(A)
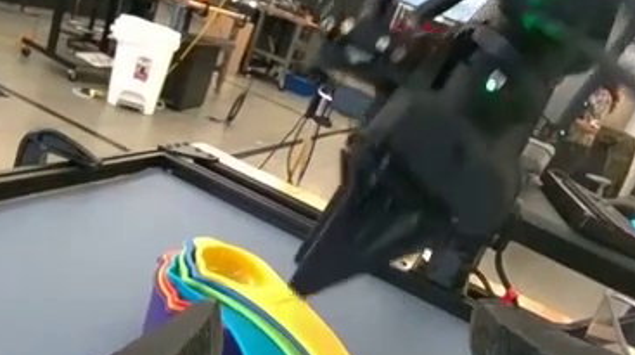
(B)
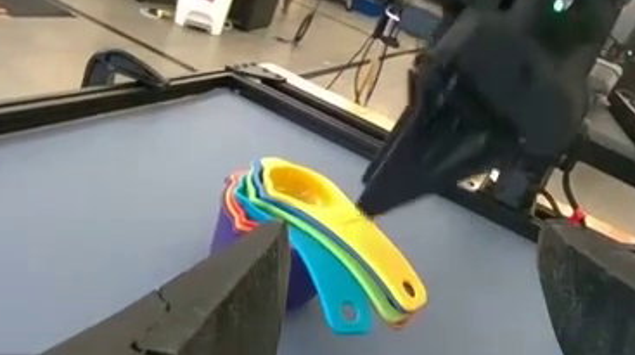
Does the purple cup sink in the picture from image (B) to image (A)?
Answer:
Yes
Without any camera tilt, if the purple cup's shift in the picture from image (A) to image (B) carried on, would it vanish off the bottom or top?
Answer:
Top
